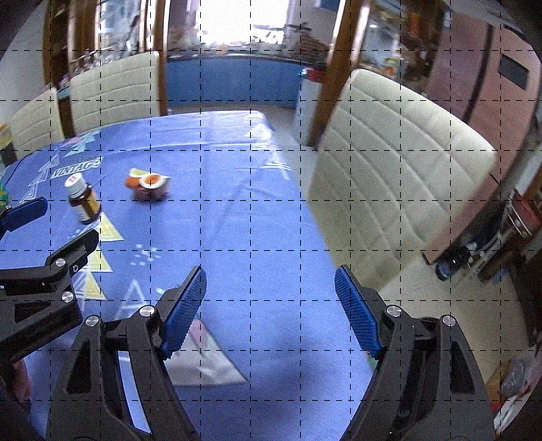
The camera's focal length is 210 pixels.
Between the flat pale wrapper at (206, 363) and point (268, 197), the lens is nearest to the flat pale wrapper at (206, 363).
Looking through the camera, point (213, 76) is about 232.3 centimeters away.
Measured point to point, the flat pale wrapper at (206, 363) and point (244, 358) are 3.5 centimeters apart.
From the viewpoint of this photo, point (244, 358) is 15.7 centimeters away.
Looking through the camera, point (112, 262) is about 19.6 centimeters away.
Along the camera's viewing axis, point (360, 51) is 112.7 centimeters out.
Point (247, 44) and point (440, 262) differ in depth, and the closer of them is point (440, 262).
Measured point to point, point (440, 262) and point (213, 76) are 327.1 centimeters apart.
